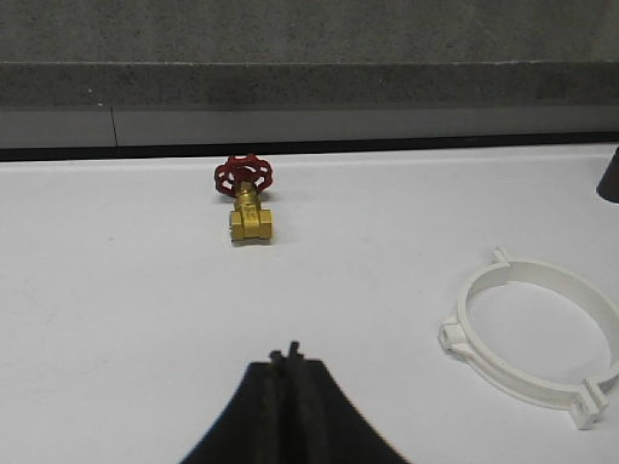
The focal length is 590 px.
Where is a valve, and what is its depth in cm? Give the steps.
Position in the image: (241, 176)
Edges: (243, 156), (243, 239)
Size in pixels = 239 - 156 = 83 px
Physical size ~ 7.3 cm
Depth = focal length * physical size / size in pixels = 590 * 7.3 / 83 = 51.9 cm
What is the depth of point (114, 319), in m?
0.431
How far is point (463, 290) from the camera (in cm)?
44.6
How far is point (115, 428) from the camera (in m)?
0.367
